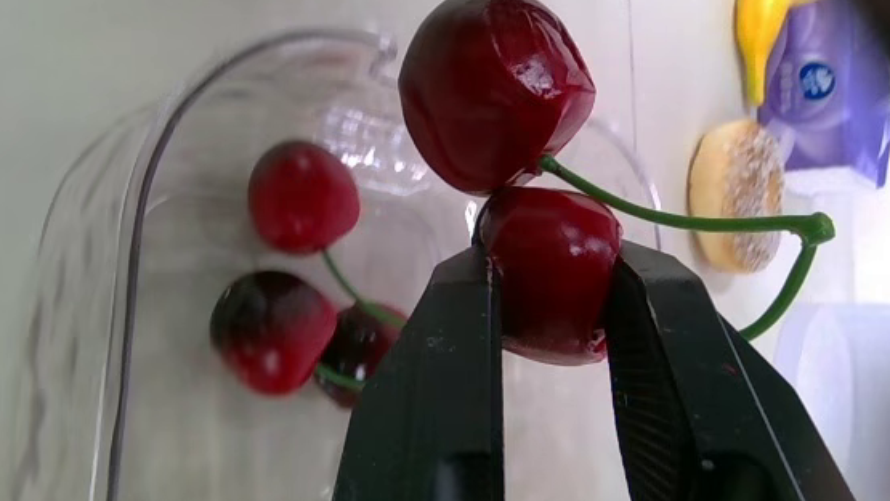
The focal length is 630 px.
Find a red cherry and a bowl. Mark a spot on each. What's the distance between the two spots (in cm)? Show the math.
Red cherry: pixel (496, 89), depth: about 8.9 cm
Bowl: pixel (172, 480), depth: about 16.0 cm
Gap across the image: about 12.0 cm
Depth gap = 16.0 - 8.9 = 7.1 cm
Distance = sqrt(gap across the image^2 + depth gap^2) = sqrt(12.0^2 + 7.1^2) = 13.9 cm
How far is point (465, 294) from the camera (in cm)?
7.8
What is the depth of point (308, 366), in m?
0.172
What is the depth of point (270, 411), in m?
0.180
